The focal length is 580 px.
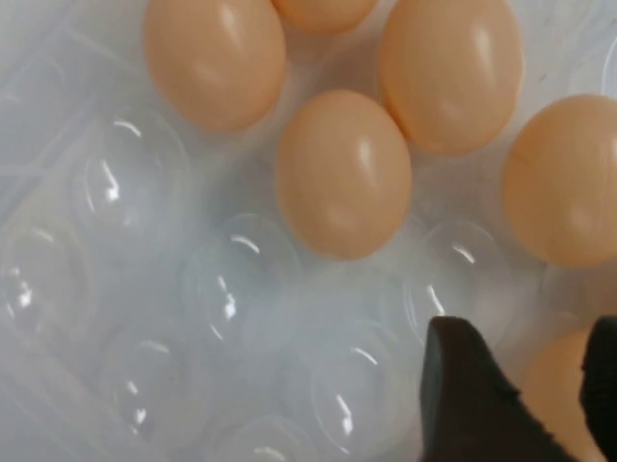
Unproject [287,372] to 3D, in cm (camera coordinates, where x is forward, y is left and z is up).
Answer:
(22.7, 0.9, -5.2)

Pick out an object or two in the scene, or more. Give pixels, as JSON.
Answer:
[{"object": "small tan-orange egg", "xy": [559, 390]}]

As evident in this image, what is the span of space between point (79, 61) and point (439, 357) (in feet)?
0.620

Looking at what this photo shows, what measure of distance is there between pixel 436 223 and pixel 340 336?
0.056 meters

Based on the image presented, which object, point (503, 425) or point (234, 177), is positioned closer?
point (503, 425)

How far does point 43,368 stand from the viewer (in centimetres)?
23.3

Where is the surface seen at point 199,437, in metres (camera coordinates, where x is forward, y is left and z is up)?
(0.233, 0.044, -0.079)

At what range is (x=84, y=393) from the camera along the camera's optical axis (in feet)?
0.760

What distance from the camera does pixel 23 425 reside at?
0.785 feet

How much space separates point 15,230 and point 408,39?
164 mm

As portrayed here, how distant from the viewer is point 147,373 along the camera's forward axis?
23.1 cm

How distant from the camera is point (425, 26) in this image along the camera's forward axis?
0.543 feet

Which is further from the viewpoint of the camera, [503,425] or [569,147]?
[569,147]

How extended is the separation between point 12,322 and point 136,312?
50 millimetres

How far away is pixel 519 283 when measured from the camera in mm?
210

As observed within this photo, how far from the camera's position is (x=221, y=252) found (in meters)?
0.224

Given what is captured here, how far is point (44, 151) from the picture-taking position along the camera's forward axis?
22.6 cm
